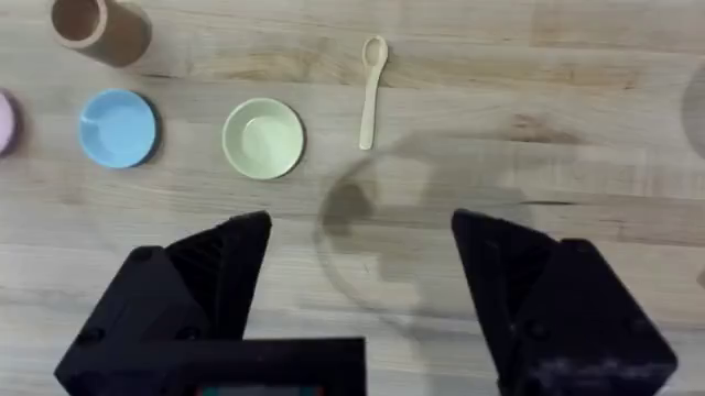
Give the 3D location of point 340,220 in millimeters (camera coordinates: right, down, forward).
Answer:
(-16, 28, 401)

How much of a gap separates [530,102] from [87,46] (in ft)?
1.330

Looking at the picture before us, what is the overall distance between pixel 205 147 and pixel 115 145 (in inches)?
3.60

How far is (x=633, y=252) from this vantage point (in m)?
0.387

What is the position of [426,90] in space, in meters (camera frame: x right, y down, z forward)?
(0.067, -0.099, 0.391)

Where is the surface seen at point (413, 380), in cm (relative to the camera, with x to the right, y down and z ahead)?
(5.7, 18.9, 40.5)

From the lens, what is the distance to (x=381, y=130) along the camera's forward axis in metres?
0.395

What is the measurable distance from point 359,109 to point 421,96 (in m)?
0.061

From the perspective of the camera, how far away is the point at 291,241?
1.329 feet

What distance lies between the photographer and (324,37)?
0.394 metres

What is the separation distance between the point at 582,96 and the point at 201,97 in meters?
0.371

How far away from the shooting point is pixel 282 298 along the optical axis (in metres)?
0.408

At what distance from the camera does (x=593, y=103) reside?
38.3 cm

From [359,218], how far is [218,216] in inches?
5.63

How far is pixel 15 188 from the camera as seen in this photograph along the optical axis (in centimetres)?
41.8

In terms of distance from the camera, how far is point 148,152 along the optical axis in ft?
1.309

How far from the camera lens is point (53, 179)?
41.6 cm

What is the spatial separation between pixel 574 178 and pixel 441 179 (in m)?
0.127
